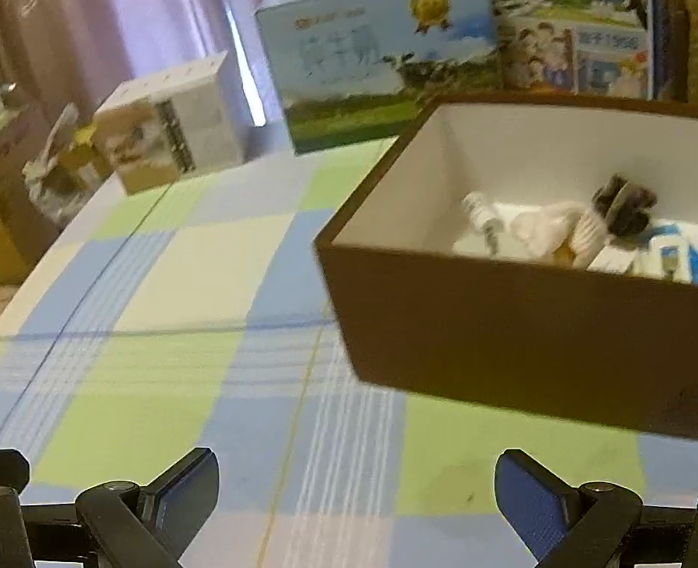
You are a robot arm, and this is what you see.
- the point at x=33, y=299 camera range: 24 in
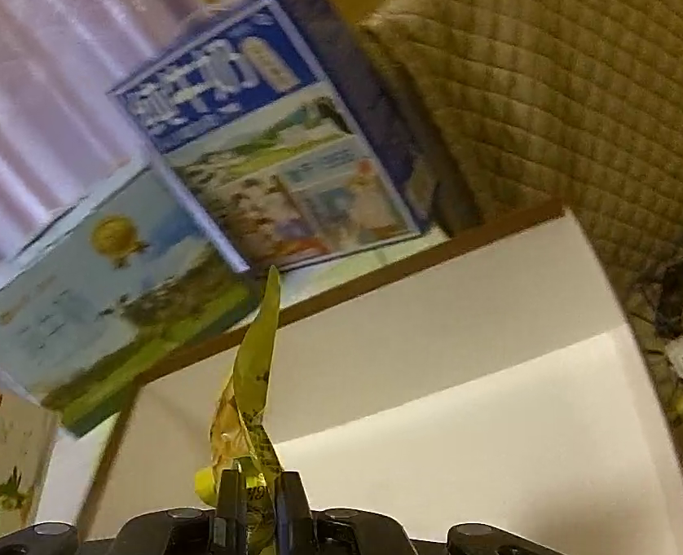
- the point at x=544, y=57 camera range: 25 in
